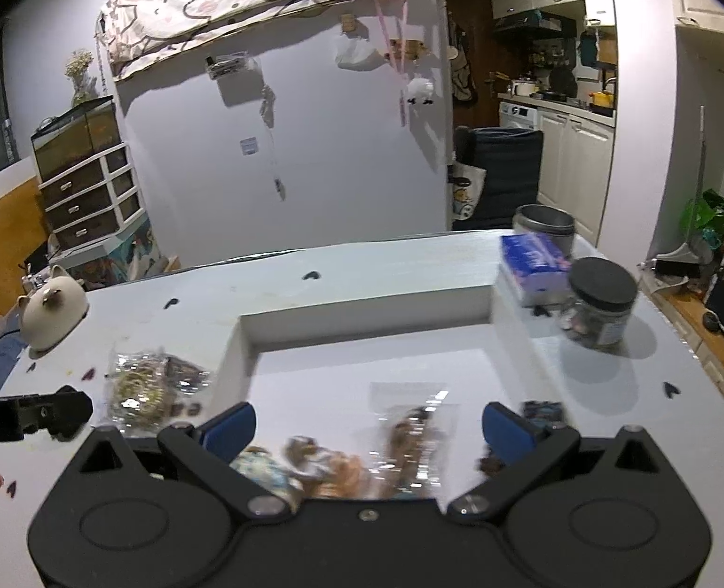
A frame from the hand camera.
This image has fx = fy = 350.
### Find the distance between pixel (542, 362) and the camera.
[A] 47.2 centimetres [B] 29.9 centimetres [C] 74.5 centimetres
B

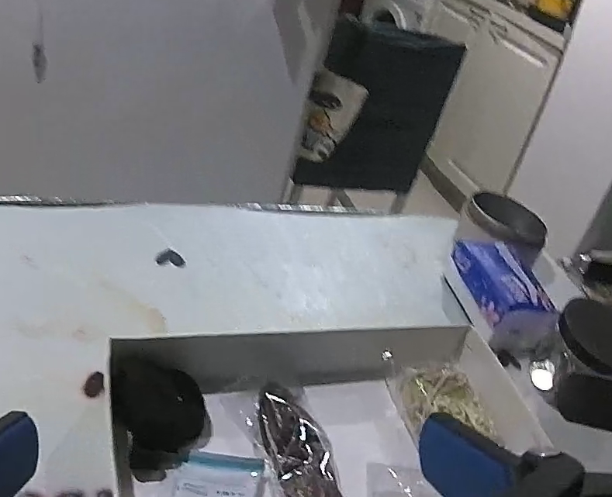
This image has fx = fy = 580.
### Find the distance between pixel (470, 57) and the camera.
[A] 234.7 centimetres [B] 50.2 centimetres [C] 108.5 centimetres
A

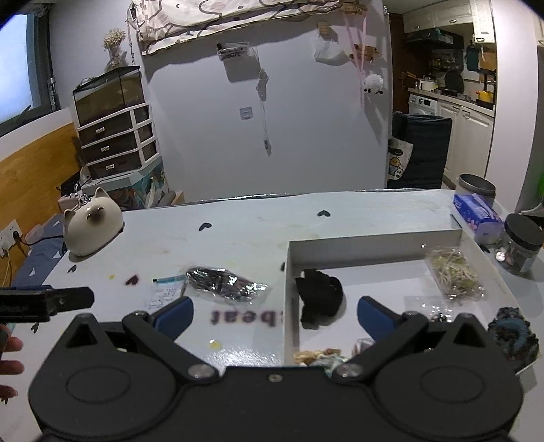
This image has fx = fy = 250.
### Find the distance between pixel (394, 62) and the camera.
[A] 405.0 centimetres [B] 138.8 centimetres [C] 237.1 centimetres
C

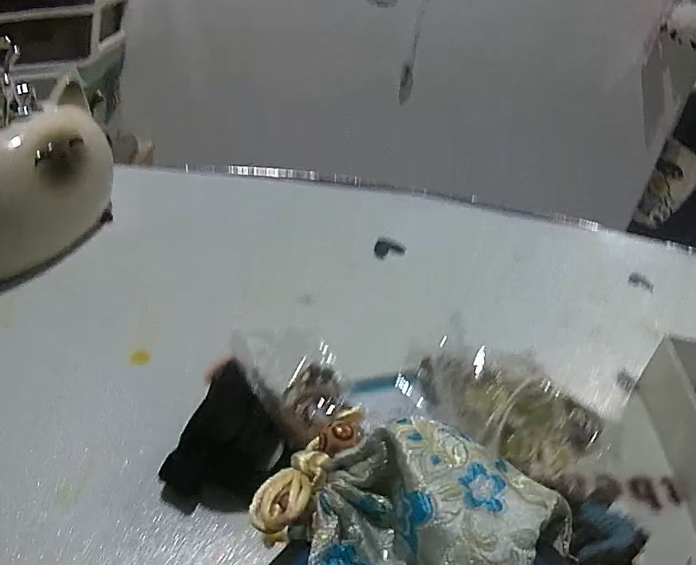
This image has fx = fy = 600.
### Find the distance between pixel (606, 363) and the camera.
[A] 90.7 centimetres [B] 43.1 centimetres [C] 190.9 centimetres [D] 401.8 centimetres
B

